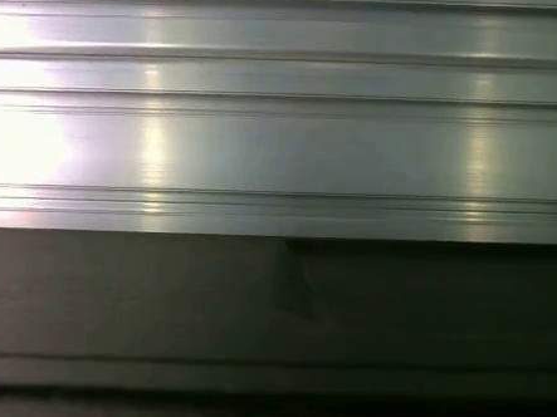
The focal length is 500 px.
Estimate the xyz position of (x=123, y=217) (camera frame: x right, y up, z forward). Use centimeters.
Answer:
(-7.9, -0.5, 25.6)

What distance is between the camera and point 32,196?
0.819ft

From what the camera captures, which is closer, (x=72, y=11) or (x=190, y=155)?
(x=72, y=11)

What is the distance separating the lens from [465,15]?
8.19 inches

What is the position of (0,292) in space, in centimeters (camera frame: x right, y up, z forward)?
(-12.5, -3.7, 22.4)

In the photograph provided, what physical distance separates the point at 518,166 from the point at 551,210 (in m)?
0.03

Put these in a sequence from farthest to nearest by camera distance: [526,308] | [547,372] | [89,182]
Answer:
[89,182] → [526,308] → [547,372]

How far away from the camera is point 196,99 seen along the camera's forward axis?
0.759 ft

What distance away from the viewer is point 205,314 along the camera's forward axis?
21.6cm

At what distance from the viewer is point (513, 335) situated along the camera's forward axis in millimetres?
209

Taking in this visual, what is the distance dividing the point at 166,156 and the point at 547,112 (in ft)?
0.60

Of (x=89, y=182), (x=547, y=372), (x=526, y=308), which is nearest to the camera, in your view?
(x=547, y=372)

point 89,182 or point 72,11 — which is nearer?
point 72,11

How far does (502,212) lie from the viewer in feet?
0.83

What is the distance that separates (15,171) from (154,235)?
0.242ft

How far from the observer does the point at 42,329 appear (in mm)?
206

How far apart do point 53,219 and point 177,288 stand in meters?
0.08

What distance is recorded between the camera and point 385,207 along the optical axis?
251mm

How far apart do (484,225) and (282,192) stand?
0.10 m

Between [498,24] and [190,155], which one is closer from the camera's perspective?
[498,24]

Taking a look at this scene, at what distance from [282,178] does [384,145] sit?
52 millimetres

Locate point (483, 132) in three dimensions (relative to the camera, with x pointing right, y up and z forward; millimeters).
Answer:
(99, 37, 238)

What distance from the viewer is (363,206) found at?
0.822ft
